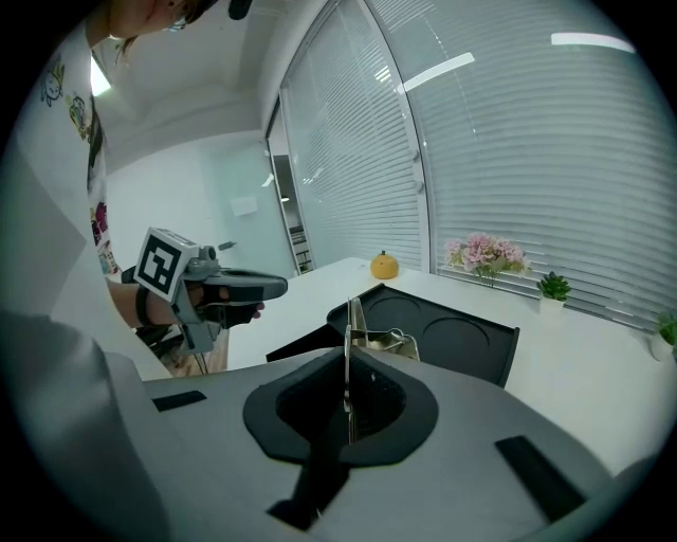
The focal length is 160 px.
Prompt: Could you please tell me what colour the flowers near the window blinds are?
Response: Pink

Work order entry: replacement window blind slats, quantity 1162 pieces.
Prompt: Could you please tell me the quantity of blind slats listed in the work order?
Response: 1162 pieces

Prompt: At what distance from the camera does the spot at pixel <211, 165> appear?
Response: 129.5cm

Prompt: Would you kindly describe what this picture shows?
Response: A fisheye view from a gripper shows a white table with a black tray, small plants, flowers and a round yellow-orange object beside glass panels with blinds, while a person on the left holds a grey device with a black-and-white marker.

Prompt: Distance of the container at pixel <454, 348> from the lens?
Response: 16.1cm

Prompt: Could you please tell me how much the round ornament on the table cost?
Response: Sorry, the photo can't show its price.

